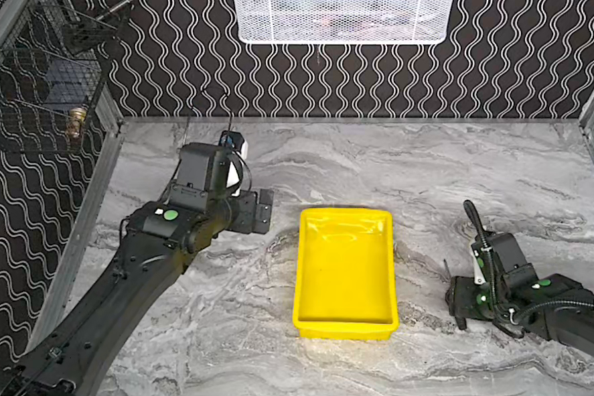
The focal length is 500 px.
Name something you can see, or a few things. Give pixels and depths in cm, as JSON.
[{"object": "yellow plastic bin", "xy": [345, 287], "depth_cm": 95.7}]
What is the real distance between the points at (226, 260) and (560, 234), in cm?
68.8
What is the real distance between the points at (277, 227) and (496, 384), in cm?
49.9
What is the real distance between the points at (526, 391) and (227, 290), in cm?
55.4
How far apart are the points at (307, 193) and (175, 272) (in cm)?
55.7
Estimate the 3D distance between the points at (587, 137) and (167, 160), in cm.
102.6
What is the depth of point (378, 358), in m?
0.868
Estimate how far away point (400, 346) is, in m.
0.889
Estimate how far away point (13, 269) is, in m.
0.880
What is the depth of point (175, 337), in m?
0.896
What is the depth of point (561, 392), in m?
0.839
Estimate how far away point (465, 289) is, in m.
0.815
